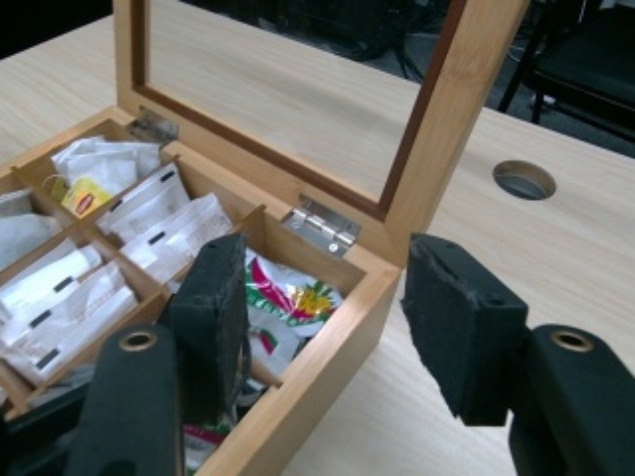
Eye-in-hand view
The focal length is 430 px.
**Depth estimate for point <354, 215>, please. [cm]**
Maybe 21.7 centimetres.

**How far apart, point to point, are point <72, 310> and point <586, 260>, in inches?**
13.0 inches

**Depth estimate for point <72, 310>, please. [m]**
It's 0.196 metres away.

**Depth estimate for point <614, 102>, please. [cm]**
It's 88.7 centimetres away.

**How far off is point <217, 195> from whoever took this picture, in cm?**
Around 25.0 centimetres.

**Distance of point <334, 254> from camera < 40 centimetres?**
Yes.

